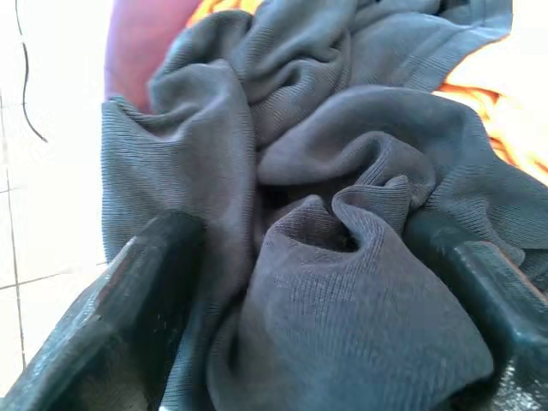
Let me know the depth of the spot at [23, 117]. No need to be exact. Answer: 670 millimetres or so.
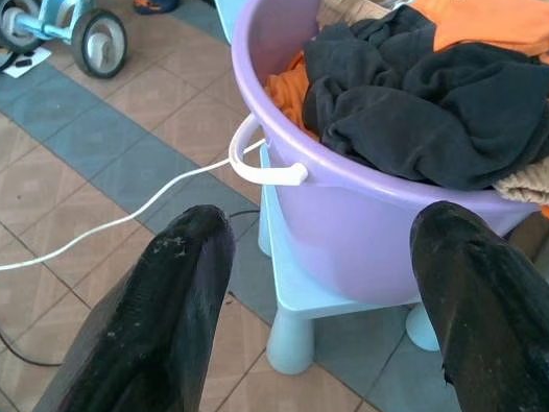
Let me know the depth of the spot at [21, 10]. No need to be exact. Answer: 1159 millimetres or so.
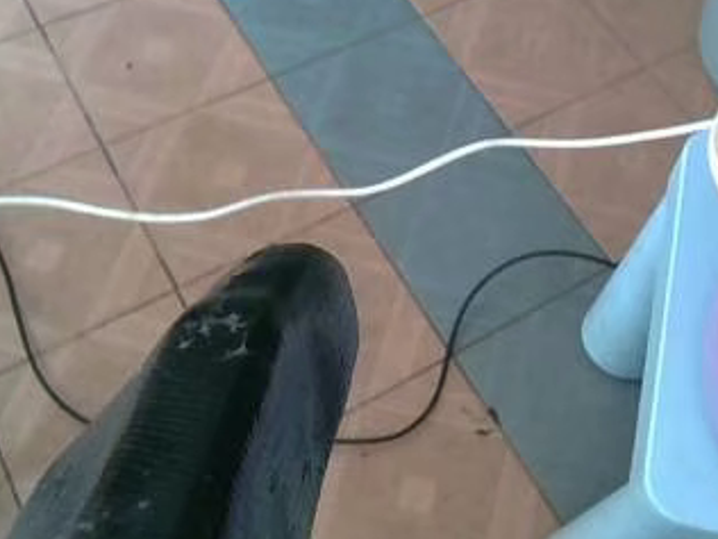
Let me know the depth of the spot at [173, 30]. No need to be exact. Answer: 1062 millimetres or so.
